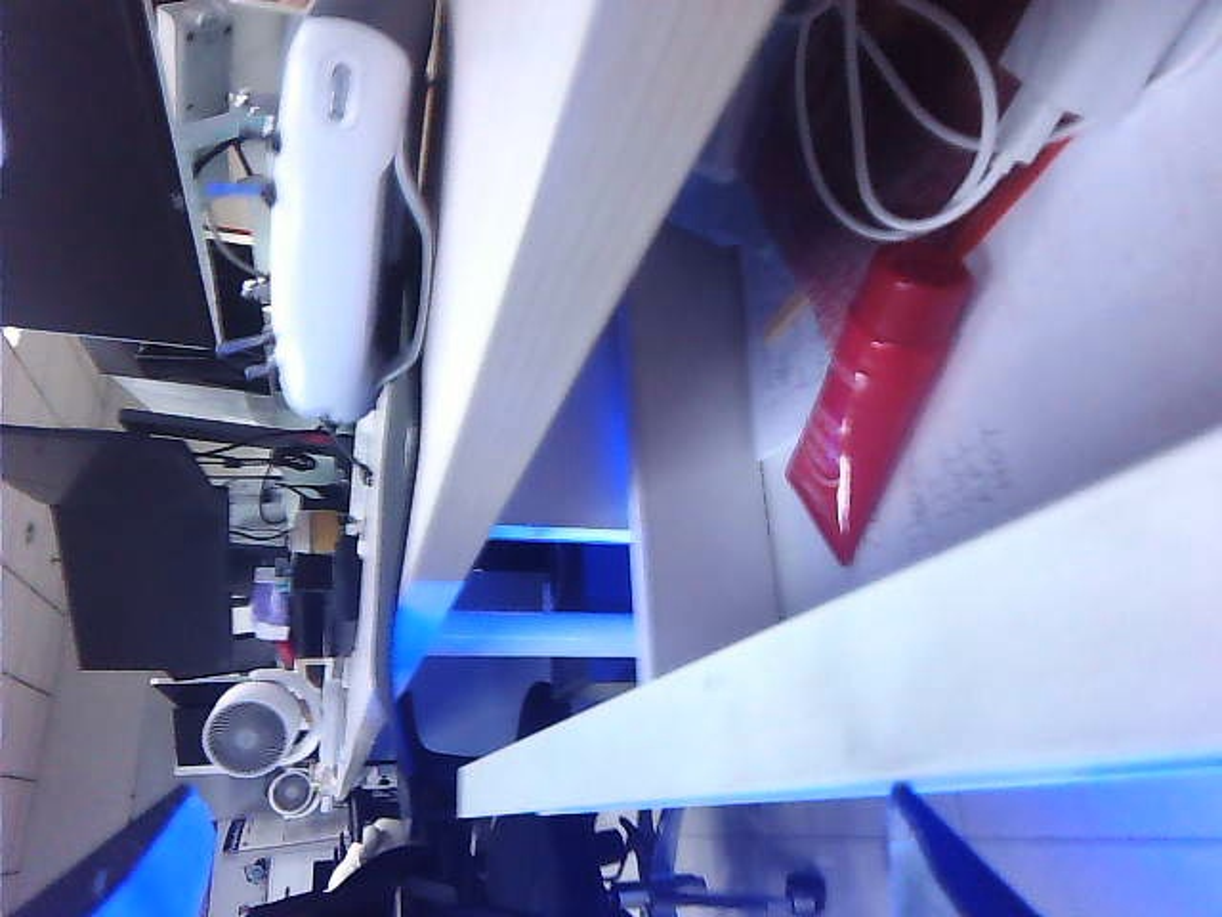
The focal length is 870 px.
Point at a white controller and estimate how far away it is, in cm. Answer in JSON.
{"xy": [340, 123], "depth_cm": 29.8}
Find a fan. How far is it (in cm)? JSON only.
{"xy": [260, 726], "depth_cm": 195.2}
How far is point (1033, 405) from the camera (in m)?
0.234
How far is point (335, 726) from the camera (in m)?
2.030
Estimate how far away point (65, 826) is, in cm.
499.3
